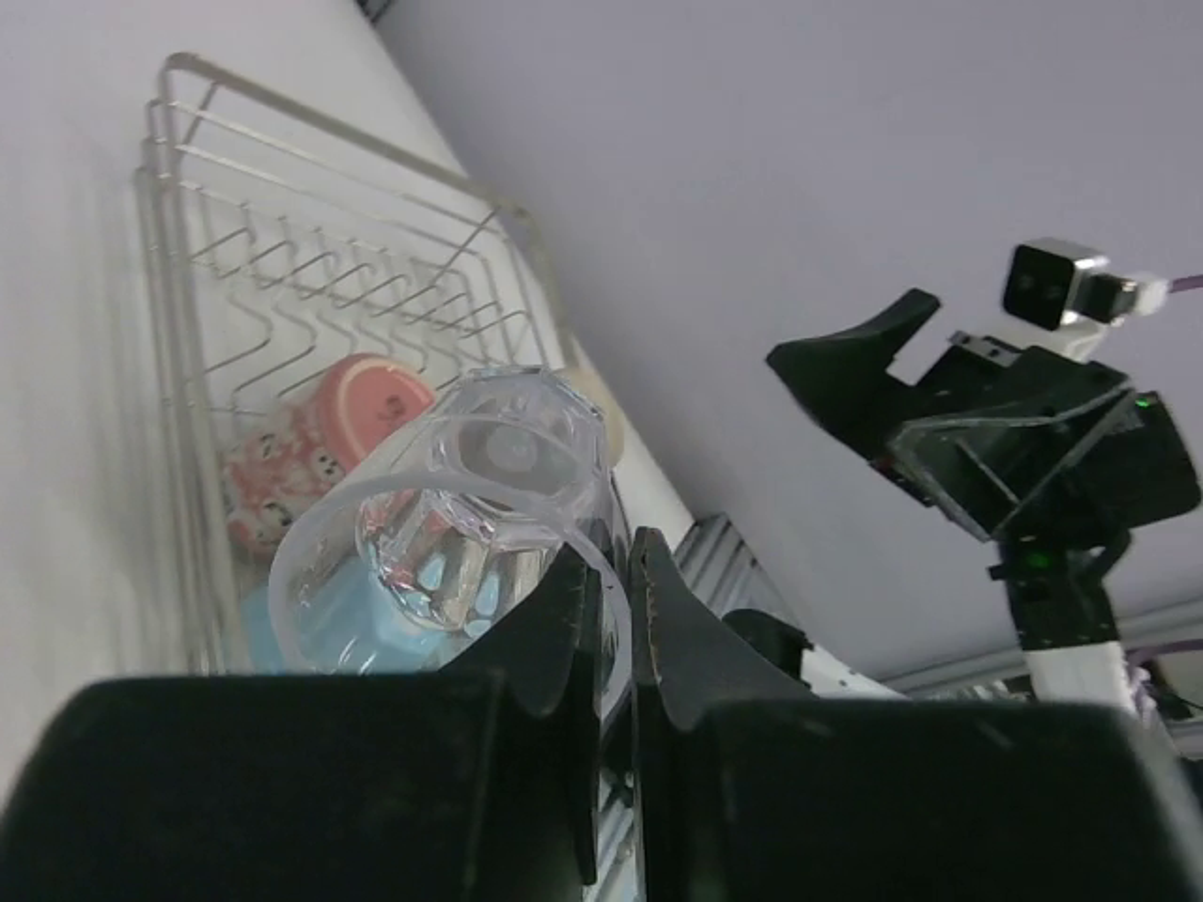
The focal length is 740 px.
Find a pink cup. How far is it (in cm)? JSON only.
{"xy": [314, 440], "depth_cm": 36.1}
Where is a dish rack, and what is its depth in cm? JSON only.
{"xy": [307, 243], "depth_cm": 58.7}
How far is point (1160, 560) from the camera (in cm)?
74.4
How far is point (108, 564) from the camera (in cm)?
38.8
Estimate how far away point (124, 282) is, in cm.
45.9
